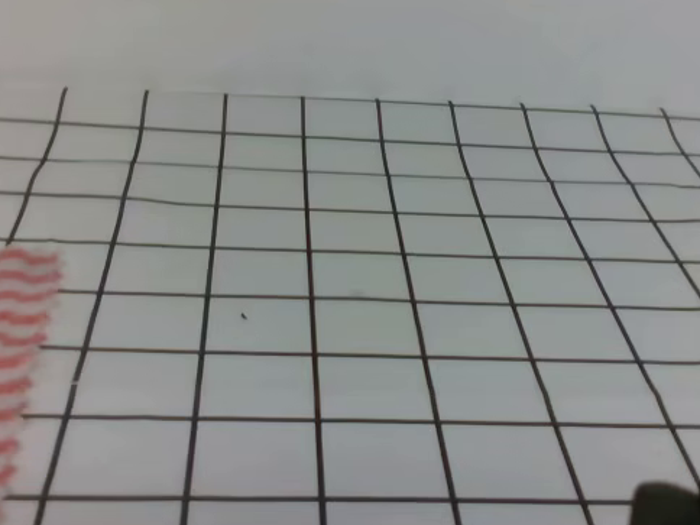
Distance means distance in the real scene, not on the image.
* **the spot at (647,347) → the spot at (7,193) length:** 34.2 centimetres.
* **the spot at (609,321) depth:** 45.5 centimetres.
* **lens-to-spot at (61,344) distance:** 37.9 centimetres.
* **distance from camera to the spot at (7,193):** 47.3 centimetres.
* **camera range gap the spot at (383,297) over the spot at (87,333):** 5.8 centimetres.
* **measured depth of the spot at (647,347):** 44.1 centimetres.
* **the spot at (119,346) distance to camera:** 38.3 centimetres.
